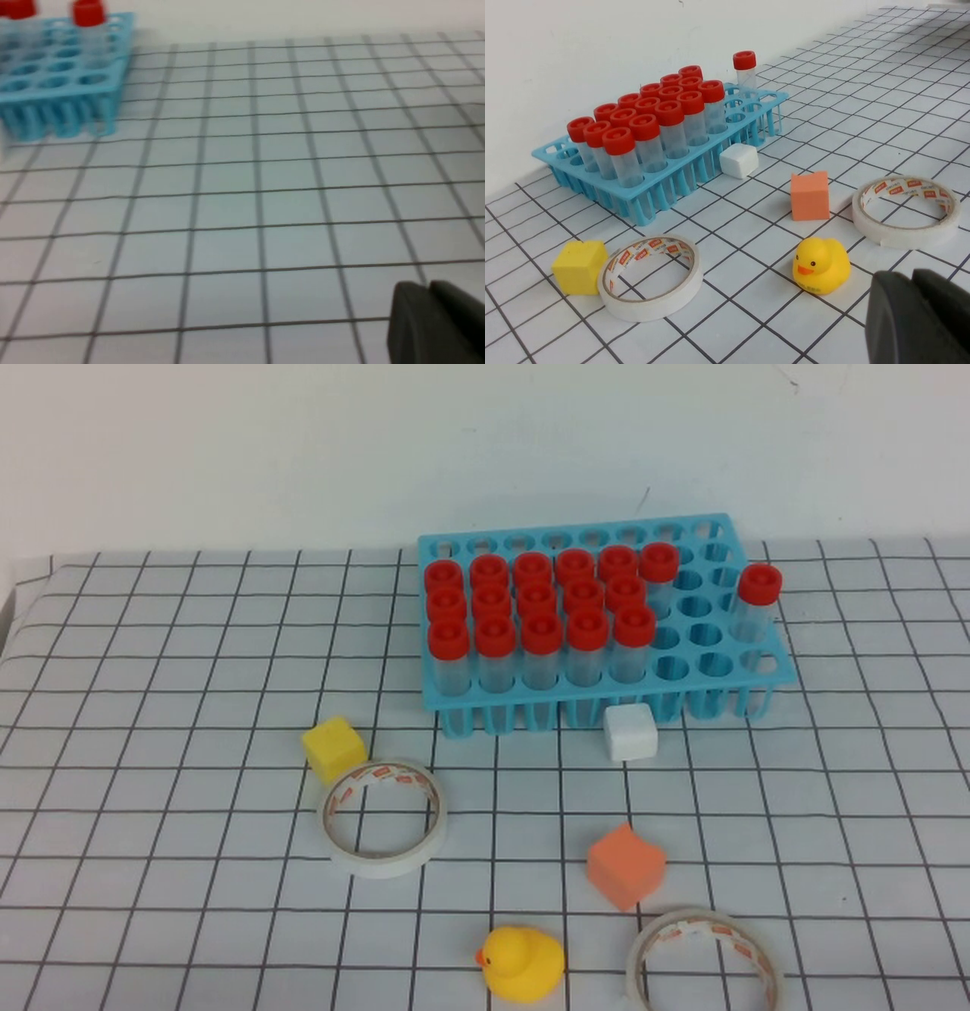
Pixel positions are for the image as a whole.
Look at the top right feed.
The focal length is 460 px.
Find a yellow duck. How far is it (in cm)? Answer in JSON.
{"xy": [820, 265], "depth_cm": 37.6}
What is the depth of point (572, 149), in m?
0.576
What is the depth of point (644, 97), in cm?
53.9
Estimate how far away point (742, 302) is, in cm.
39.5
